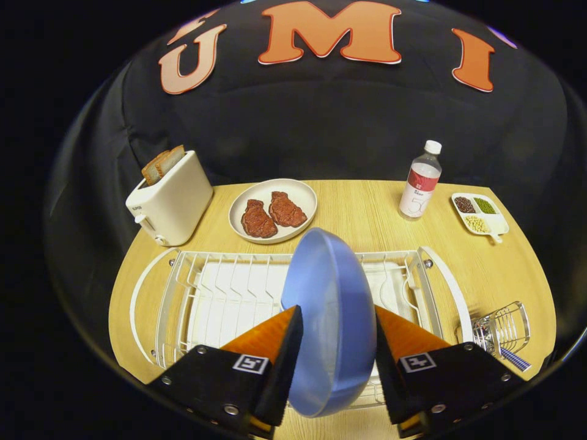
Q: depth from camera for point (221,300)
(Unit: cm)
A: 29.3 cm
Q: Depth to the worktop at (364,208), please. (Unit: cm)
A: 41.9 cm
Q: Camera distance of the pale plate at (263,193) (cm)?
A: 48.1 cm
Q: How far into the scene is the white toaster at (171,199), counting from the camera (cm)?
A: 34.6 cm
Q: From this vantage point, how far off is point (250,258) (cm)?
A: 28.9 cm
